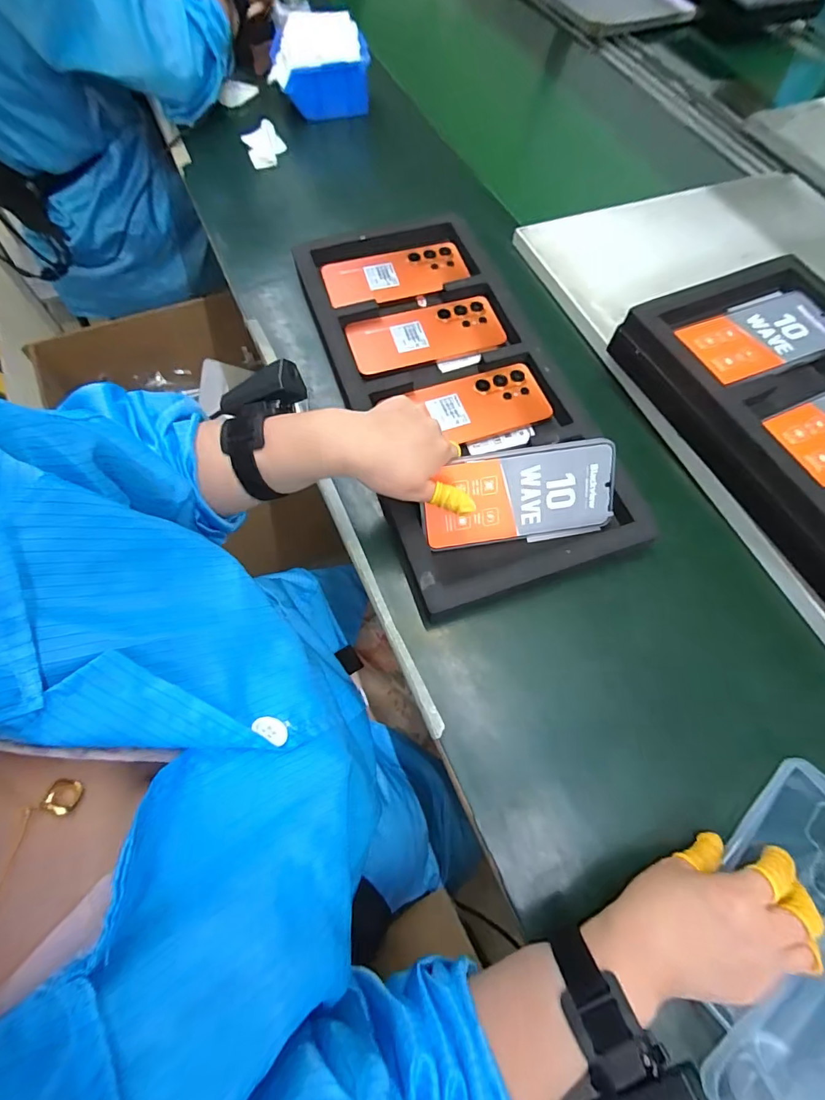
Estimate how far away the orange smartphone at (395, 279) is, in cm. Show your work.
Edges: (325, 290), (466, 264)
Actual size across the view ≈ 17.1 cm
Size in the image = √((466 − 325)² + (290 − 264)²) = 143 px
Focal length ≈ 460 px
Depth = focal length × actual size ÷ size in the image = 460 × 17.1 ÷ 143 = 55.0 cm
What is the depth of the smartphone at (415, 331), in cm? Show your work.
Edges: (351, 354), (501, 322)
Actual size across the view ≈ 17.2 cm
Size in the image = √((501 − 351)² + (354 − 322)²) = 153 px
Depth = focal length × actual size ÷ size in the image = 460 × 17.2 ÷ 153 = 51.7 cm
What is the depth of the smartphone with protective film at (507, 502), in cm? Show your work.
Edges: (422, 508), (614, 482)
Actual size across the view ≈ 16.9 cm
Size in the image = √((614 − 422)² + (508 − 482)²) = 194 px
Depth = focal length × actual size ÷ size in the image = 460 × 16.9 ÷ 194 = 40.1 cm
